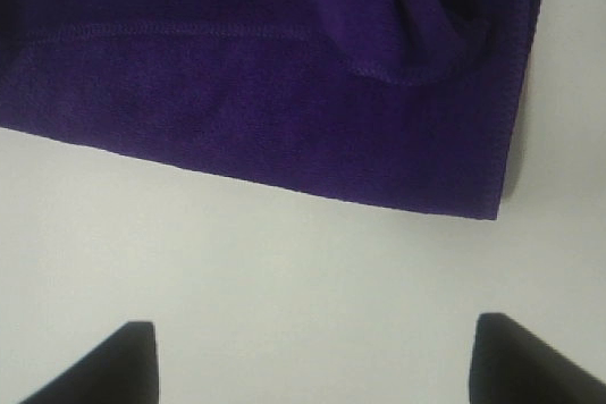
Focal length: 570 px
How far are the pincers' tips from the stitched hem shows at (232,85)?

Approx. 153 mm.

